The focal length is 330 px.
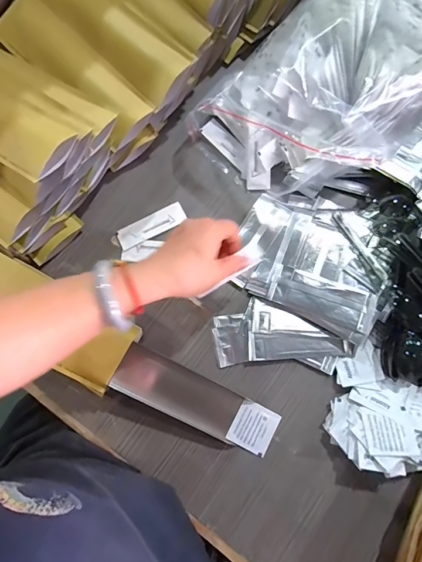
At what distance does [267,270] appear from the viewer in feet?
1.394

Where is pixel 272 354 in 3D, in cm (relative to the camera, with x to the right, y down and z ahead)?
(7.4, 8.9, 40.3)

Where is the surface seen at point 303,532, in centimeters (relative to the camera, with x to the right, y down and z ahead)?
(10.4, 28.5, 37.7)

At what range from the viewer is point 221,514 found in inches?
14.80

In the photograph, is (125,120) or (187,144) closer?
(125,120)

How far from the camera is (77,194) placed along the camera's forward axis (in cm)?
41.4

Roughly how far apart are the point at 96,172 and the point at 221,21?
25.5cm

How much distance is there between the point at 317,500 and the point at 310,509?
12 mm

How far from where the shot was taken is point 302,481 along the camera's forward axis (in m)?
0.386

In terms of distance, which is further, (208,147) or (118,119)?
(208,147)

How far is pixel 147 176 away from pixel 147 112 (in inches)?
3.08

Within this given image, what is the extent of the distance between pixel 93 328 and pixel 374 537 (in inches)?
15.33

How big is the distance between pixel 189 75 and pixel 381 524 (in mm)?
581

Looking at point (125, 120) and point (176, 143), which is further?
point (176, 143)

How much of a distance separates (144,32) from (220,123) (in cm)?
14.3

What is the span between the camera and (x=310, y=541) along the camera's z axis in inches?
14.74

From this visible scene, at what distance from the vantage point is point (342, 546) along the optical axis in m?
0.374

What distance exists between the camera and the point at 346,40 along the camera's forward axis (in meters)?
0.373

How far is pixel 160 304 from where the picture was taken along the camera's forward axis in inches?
16.46

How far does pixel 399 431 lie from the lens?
36.3 cm

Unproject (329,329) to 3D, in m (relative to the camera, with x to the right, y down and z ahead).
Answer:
(0.142, 0.058, 0.400)
